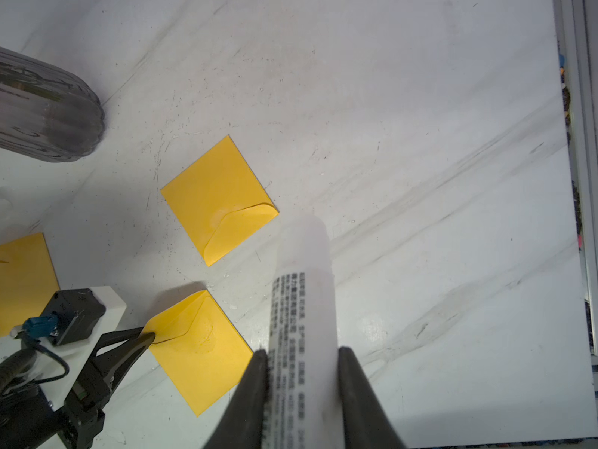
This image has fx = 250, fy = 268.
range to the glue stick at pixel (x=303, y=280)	3.7in
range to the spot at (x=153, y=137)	12.5in
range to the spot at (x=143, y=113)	12.5in
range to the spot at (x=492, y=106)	10.9in
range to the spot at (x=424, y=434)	12.0in
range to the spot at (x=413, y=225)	11.5in
